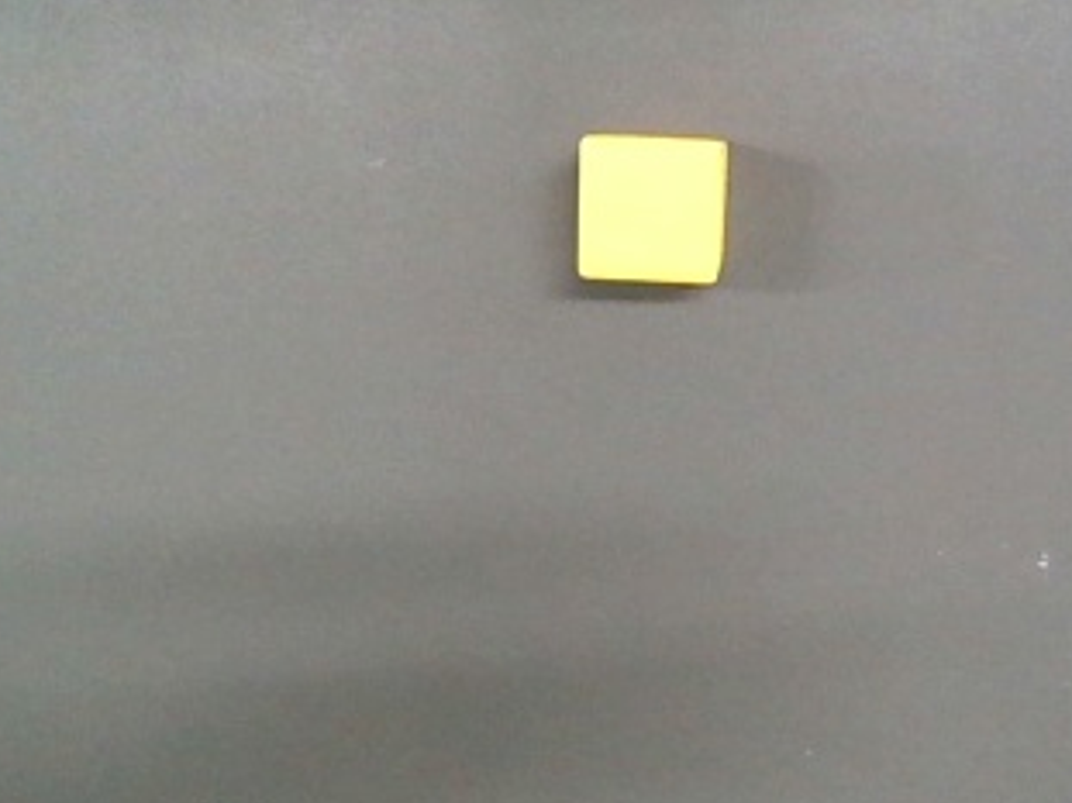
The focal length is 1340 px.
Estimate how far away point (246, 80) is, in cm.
51.7
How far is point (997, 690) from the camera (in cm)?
55.2
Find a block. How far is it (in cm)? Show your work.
Location: (653, 191)
Edge pixels: (650, 284), (655, 136)
Size in pixels = sqrt((655 - 650)**2 + (284 - 136)**2) = 148 px
True size ~ 5.2 cm
Depth = focal length * true size / size in pixels = 1340 * 5.2 / 148 = 47.1 cm
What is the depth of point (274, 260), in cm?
52.9
